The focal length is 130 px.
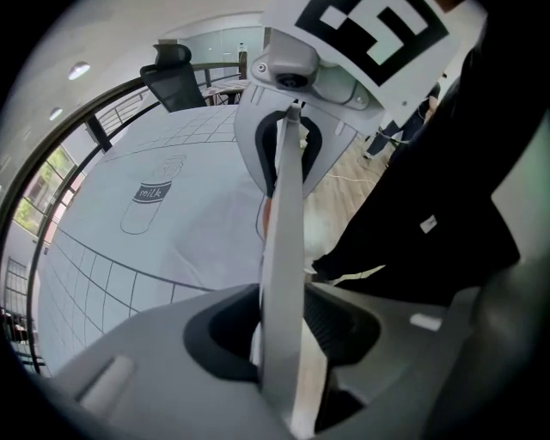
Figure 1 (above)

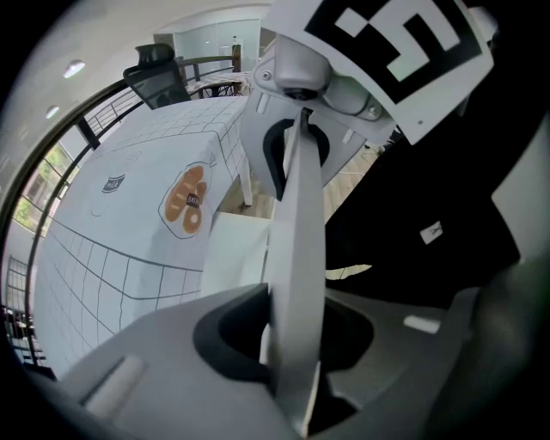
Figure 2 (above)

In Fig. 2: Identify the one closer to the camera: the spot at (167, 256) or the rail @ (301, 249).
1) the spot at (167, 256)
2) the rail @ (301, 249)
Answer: 2) the rail @ (301, 249)
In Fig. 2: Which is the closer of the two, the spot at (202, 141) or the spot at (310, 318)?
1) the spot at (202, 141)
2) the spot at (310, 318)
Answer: 2) the spot at (310, 318)
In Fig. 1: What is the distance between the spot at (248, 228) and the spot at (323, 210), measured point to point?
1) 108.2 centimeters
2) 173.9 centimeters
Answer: 1) 108.2 centimeters
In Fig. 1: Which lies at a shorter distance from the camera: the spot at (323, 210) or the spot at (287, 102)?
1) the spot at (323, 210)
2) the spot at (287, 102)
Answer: 2) the spot at (287, 102)
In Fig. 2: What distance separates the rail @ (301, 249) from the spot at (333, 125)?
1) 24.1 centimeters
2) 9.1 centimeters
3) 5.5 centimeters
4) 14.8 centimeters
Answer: 2) 9.1 centimeters
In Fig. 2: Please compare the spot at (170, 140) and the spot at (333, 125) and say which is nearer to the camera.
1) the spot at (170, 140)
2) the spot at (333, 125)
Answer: 2) the spot at (333, 125)
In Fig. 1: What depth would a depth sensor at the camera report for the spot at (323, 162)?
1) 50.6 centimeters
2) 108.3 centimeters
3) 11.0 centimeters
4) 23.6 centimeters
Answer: 3) 11.0 centimeters
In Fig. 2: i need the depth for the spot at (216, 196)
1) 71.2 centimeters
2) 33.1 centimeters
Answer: 2) 33.1 centimeters
